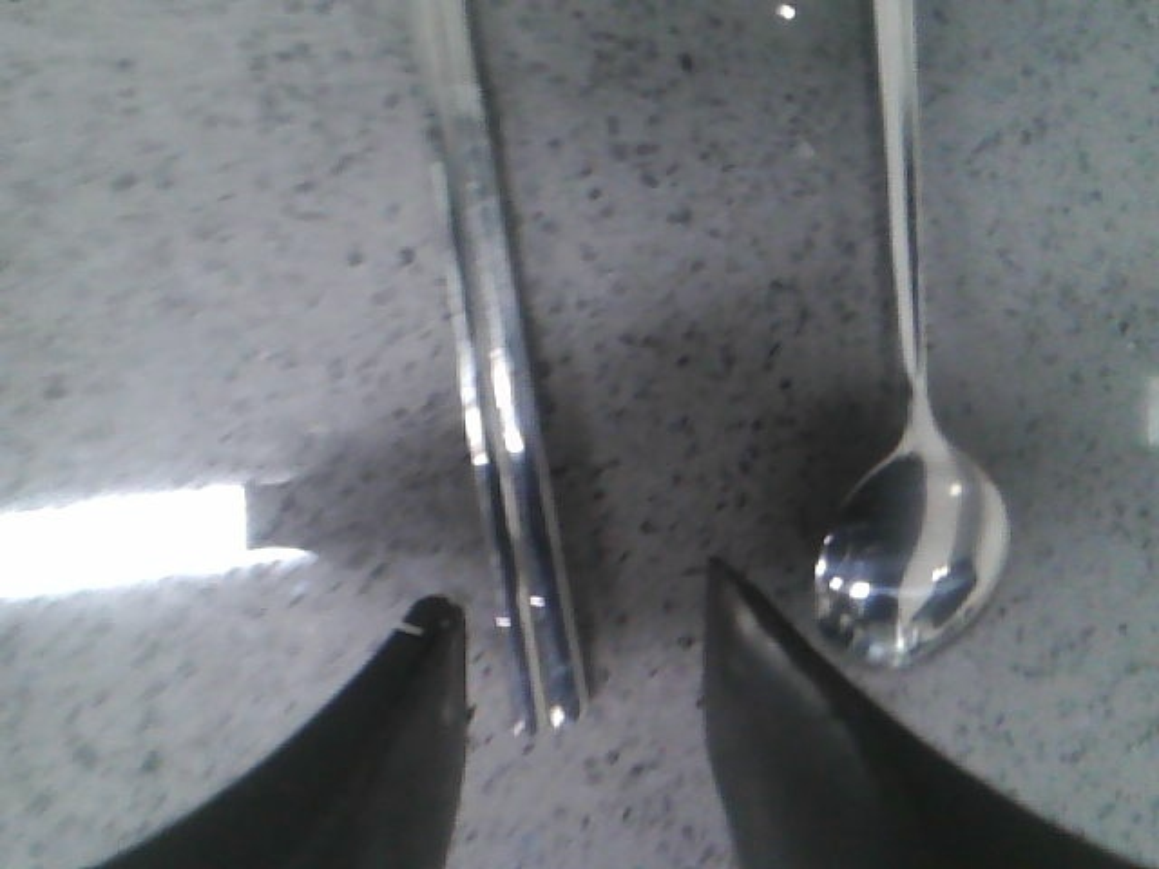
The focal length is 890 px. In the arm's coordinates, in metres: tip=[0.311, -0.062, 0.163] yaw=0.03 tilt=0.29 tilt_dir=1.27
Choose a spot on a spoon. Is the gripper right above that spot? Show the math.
Spoon: at (911, 560)
Going straight down, the gripper lands at: (567, 564)
Gap right in the image ≈ 0.065 m
Gap up in the image ≈ -0.002 m
Image right, in the arm's axes = (cos(yaw), sin(yaw)) = (cos(0.03), sin(0.03)) = (1.000, 0.030)
Image up, in the arm's axes = (-sin(yaw), cos(yaw)) = (-0.030, 1.000)
Move = gap right × image right + gap up × image up = 0.065 × (1.000, 0.030) + (-0.002) × (-0.030, 1.000) = (0.065, 0.000) m
New position = tip + move = (0.311, -0.062) + (0.065, 0.000) = (0.376, -0.062) m
Distance to move = √(0.065² + 0.000²) = 0.065 m
Lined up (within 0.02 m)? 0.065 ≥ 0.02, so no
